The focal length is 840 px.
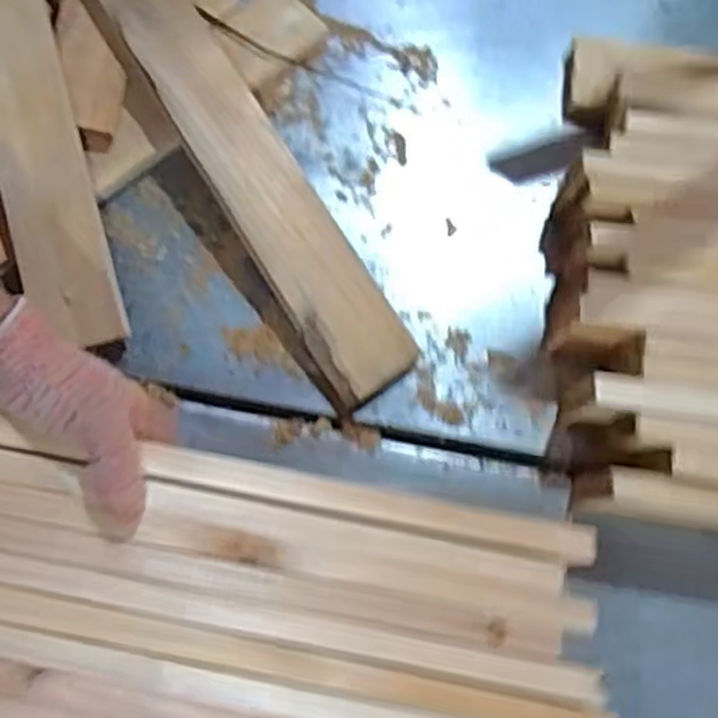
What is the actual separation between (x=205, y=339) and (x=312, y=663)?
24.3 cm

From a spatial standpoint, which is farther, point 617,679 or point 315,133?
point 315,133

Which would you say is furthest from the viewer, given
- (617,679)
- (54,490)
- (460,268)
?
(460,268)

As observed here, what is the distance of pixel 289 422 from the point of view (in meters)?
0.630

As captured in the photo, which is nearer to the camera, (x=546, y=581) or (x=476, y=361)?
(x=546, y=581)

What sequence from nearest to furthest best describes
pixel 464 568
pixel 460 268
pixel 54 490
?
1. pixel 54 490
2. pixel 464 568
3. pixel 460 268

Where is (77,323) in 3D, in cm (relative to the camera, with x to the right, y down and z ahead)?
(-20.8, -2.6, 59.2)

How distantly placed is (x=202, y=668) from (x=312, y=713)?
0.066m

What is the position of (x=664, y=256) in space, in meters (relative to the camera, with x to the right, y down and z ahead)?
(0.208, -0.076, 0.627)

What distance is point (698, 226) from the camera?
2.098ft

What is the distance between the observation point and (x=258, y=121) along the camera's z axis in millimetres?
641

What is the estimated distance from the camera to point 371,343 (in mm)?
631

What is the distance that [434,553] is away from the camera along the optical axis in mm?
538

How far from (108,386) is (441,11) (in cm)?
47.7

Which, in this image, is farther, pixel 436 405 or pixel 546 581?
pixel 436 405

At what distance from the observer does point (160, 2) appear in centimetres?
63.9

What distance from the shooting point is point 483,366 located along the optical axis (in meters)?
0.658

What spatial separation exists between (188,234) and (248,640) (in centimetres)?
31.2

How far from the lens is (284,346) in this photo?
641 millimetres

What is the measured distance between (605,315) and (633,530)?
0.150m

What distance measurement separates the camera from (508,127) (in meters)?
0.728

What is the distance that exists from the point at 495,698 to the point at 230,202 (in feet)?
1.213

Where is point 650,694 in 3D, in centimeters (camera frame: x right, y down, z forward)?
(17.9, 21.1, 60.7)
